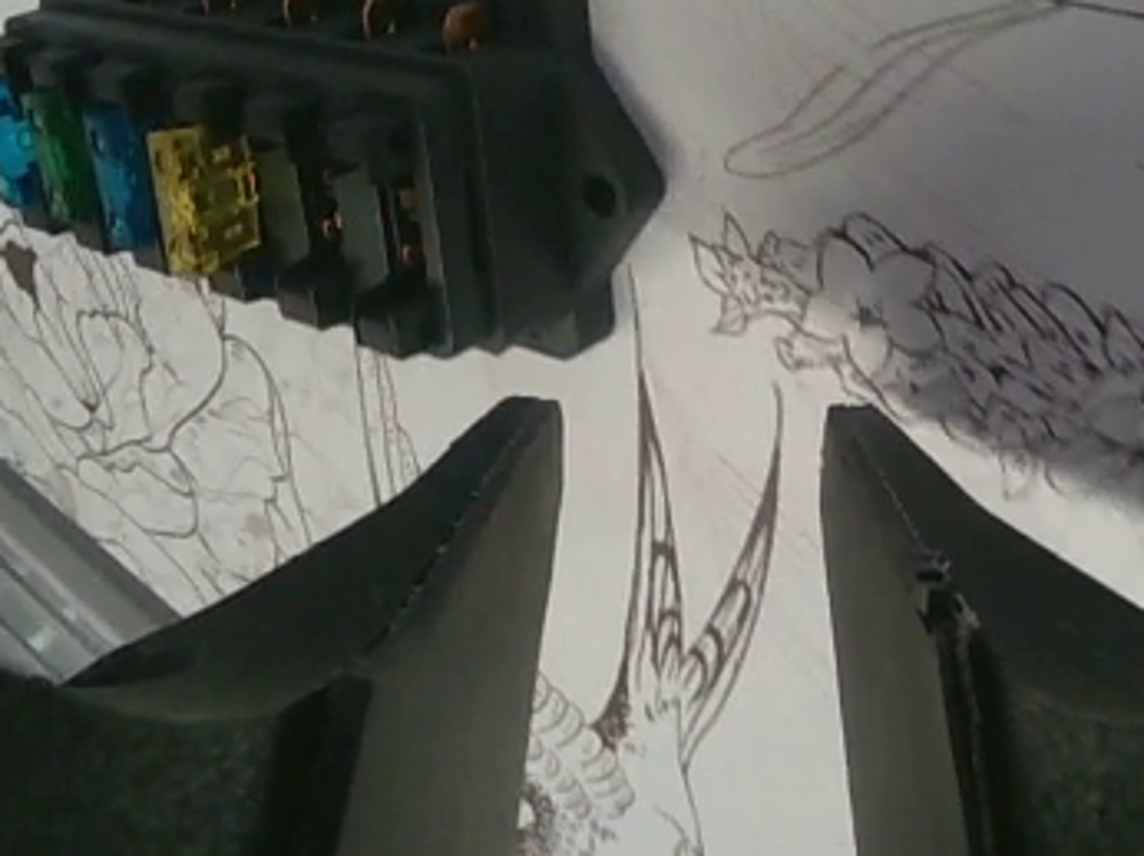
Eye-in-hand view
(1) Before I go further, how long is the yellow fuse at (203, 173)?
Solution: The maximum extent of the yellow fuse at (203, 173) is roughly 1.9 cm.
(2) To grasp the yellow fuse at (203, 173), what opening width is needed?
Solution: Edge to edge, the yellow fuse at (203, 173) spans 1.2 cm.
